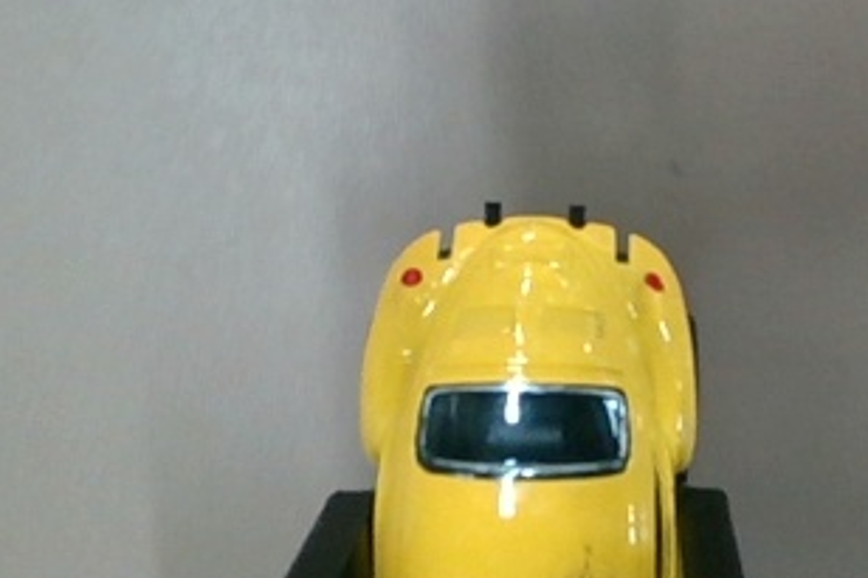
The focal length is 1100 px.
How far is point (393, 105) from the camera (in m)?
0.273
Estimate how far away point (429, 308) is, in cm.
15.2
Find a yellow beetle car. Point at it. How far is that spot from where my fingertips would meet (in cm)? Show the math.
Where the fingertips would meet: pixel (523, 549), depth ≈ 16.4 cm
Yellow beetle car: pixel (531, 356), depth ≈ 14.1 cm
Ahead = object depth − fingertip depth = 14.1 − 16.4 = -2.3 cm
Right of the fingertips ≈ 0.3 cm
Down from the fingertips ≈ -3.4 cm
Straight-line distance = √(ahead² + right² + down²) = √((-2.3)² + 0.3² + (-3.4)²) = 4.1 cm
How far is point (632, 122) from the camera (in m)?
0.281
